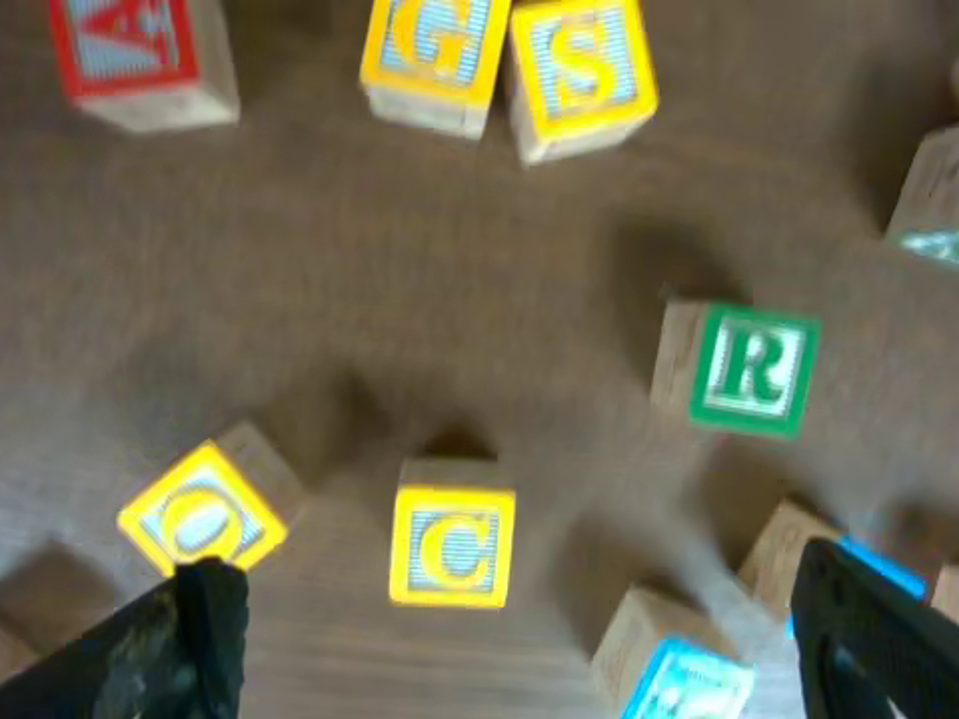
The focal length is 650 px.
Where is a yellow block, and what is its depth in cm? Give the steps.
Location: (454, 522)
Opposite edges: (392, 543), (510, 550)
Span in pixels = √((510 − 392)² + (550 − 543)²) = 118 px
Real span ≈ 3.0 cm
Depth = focal length × real span ÷ span in pixels = 650 × 3.0 ÷ 118 = 16.5 cm
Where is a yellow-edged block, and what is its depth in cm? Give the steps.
Location: (432, 46)
Opposite edges: (365, 44), (497, 71)
Span in pixels = √((497 − 365)² + (71 − 44)²) = 135 px
Real span ≈ 3.1 cm
Depth = focal length × real span ÷ span in pixels = 650 × 3.1 ÷ 135 = 14.9 cm
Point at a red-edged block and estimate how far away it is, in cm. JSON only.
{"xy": [144, 48], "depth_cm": 14.5}
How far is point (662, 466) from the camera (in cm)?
19.6
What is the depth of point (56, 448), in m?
0.18
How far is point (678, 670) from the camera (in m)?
0.17
